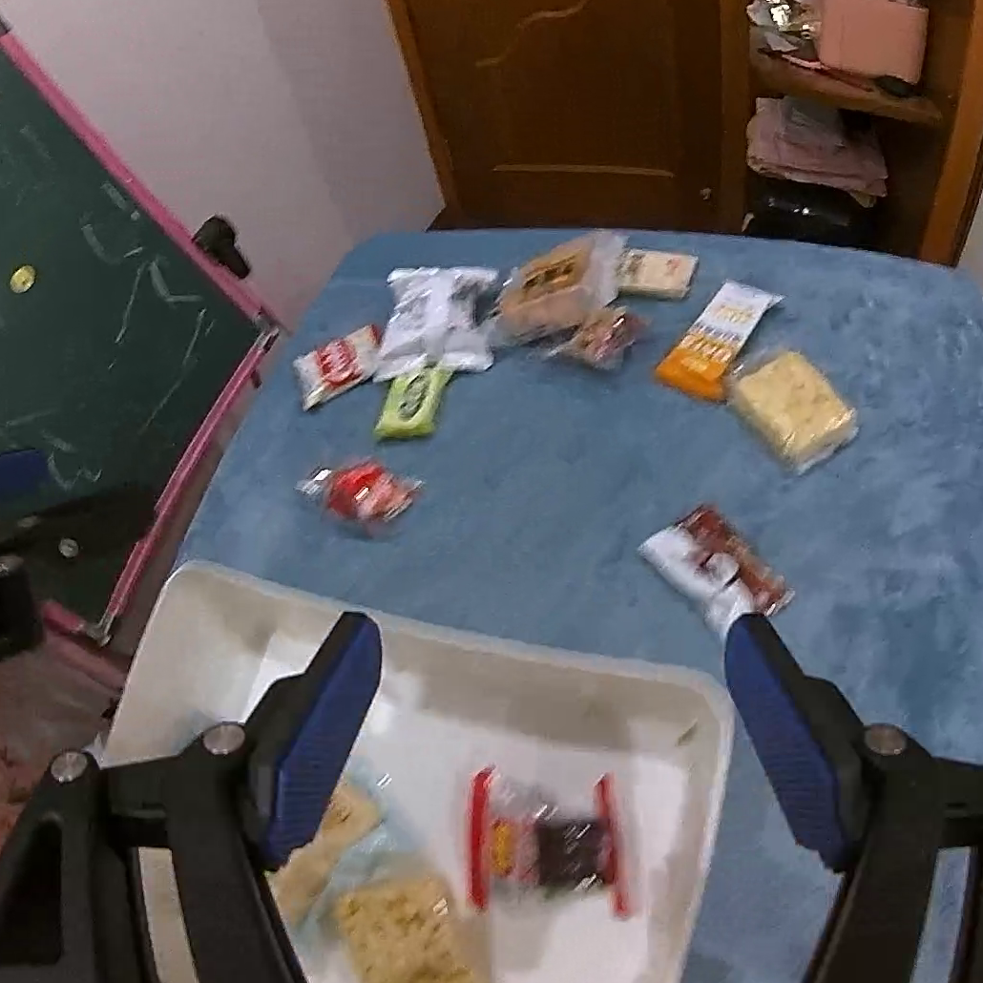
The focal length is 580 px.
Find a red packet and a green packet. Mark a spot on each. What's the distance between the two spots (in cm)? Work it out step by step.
Red packet: at (361, 491), depth ≈ 37.8 cm
Green packet: at (413, 401), depth ≈ 43.2 cm
Gap in the image plane ≈ 7.0 cm
Depth gap = 43.2 − 37.8 = 5.4 cm
Total distance = √(gap in the image plane² + depth gap²) = √(7.0² + 5.4²) = 8.8 cm
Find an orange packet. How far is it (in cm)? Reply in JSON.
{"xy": [714, 344], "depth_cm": 41.6}
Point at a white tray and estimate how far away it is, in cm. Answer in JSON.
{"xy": [447, 668], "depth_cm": 30.3}
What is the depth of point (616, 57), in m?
1.20
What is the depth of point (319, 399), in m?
0.46
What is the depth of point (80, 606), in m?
0.52
